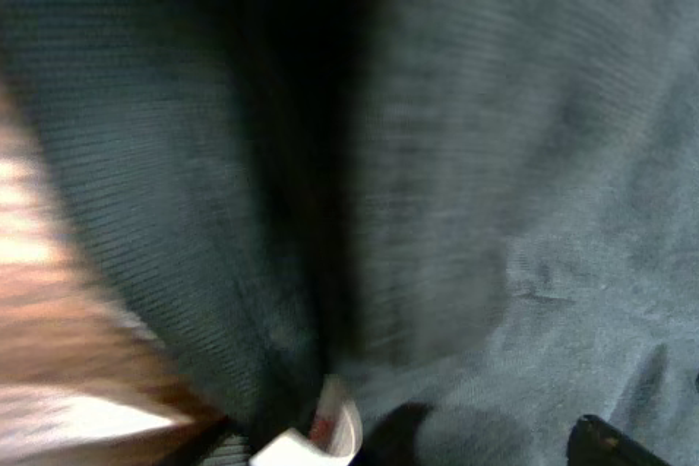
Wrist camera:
Query: left/right distance from the fingertips to the small white tag
A. right by 2.2 cm
B. left by 2.2 cm
Result: B.
Query: What depth would a depth sensor at the camera report for the small white tag?
A. 9.4 cm
B. 5.0 cm
Result: A.
Query: For alignment with the small white tag, how much vertical motion in the tool frame does the gripper need?
Result: Down by 0.5 cm.
